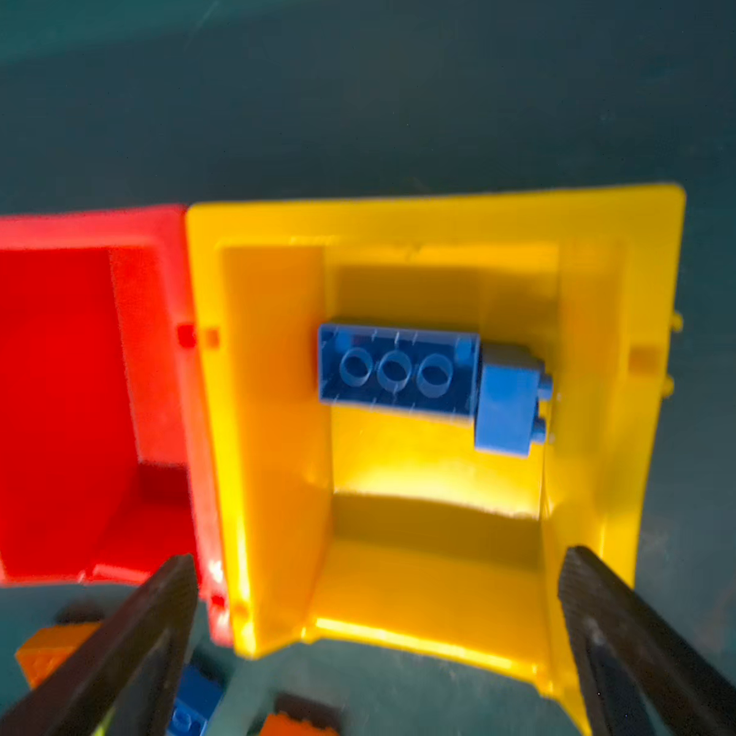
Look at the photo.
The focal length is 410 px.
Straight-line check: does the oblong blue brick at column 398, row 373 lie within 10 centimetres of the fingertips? Yes
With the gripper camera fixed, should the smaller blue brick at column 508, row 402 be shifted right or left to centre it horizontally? Left
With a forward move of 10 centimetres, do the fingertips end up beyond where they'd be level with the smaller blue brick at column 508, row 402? Yes
